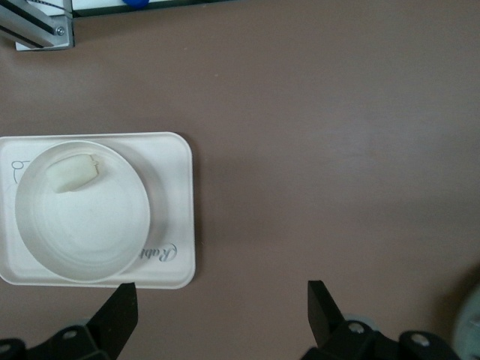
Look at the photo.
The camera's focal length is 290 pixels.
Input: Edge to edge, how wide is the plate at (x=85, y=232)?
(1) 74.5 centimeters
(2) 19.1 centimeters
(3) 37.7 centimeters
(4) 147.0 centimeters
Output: 2
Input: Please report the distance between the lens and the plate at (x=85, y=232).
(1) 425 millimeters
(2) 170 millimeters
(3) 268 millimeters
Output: 1
